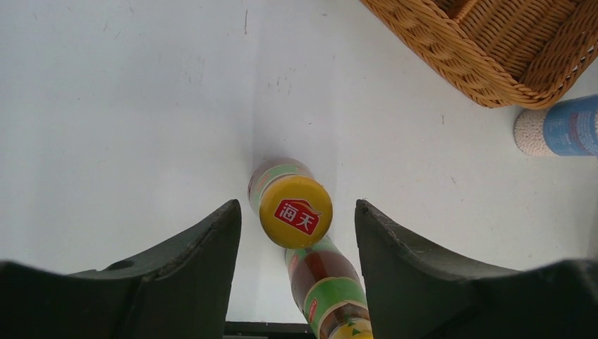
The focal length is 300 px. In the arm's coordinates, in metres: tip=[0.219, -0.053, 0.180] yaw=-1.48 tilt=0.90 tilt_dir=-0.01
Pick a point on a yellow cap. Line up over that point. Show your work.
Yellow cap: at (295, 206)
Where the gripper would land: (297, 207)
Offset right in the image: about -0.002 m
Offset up in the image: about 0.001 m
Image right, in the arm's axes = (cos(yaw), sin(yaw)) = (cos(-1.48), sin(-1.48)) = (0.091, -0.996)
Image up, in the arm's axes = (-sin(yaw), cos(yaw)) = (0.996, 0.091)
Move = offset right * image right + offset up * image up = -0.002 * (0.091, -0.996) + 0.001 * (0.996, 0.091) = (0.001, 0.002) m
Target = tip + move = (0.219, -0.053) + (0.001, 0.002) = (0.220, -0.051) m
Length of the move = sqrt(0.001^2 + 0.002^2) = 0.002 m
Lined up already (within 0.02 m)? 0.002 < 0.02, so yes
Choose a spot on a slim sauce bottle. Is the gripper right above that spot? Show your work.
Slim sauce bottle: at (328, 296)
Where the gripper would land: (297, 207)
Offset right in the image: about 0.022 m
Offset up in the image: about -0.056 m
Image right, in the arm's axes = (cos(yaw), sin(yaw)) = (cos(-1.48), sin(-1.48)) = (0.091, -0.996)
Image up, in the arm's axes = (-sin(yaw), cos(yaw)) = (0.996, 0.091)
Move = offset right * image right + offset up * image up = 0.022 * (0.091, -0.996) + (-0.056) * (0.996, 0.091) = (-0.054, -0.027) m
Target = tip + move = (0.219, -0.053) + (-0.054, -0.027) = (0.165, -0.080) m
Length of the move = sqrt((-0.054)^2 + (-0.027)^2) = 0.060 m
Lined up (within 0.02 m)? 0.060 >= 0.02, so no
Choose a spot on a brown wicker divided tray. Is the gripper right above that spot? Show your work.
Brown wicker divided tray: at (509, 49)
Where the gripper would land: (297, 207)
Offset right in the image: about 0.260 m
Offset up in the image: about 0.155 m
Image right, in the arm's axes = (cos(yaw), sin(yaw)) = (cos(-1.48), sin(-1.48)) = (0.091, -0.996)
Image up, in the arm's axes = (-sin(yaw), cos(yaw)) = (0.996, 0.091)
Move = offset right * image right + offset up * image up = 0.260 * (0.091, -0.996) + 0.155 * (0.996, 0.091) = (0.178, -0.245) m
Target = tip + move = (0.219, -0.053) + (0.178, -0.245) = (0.397, -0.298) m
Length of the move = sqrt(0.178^2 + (-0.245)^2) = 0.303 m
Lined up (within 0.02 m)? 0.303 >= 0.02, so no
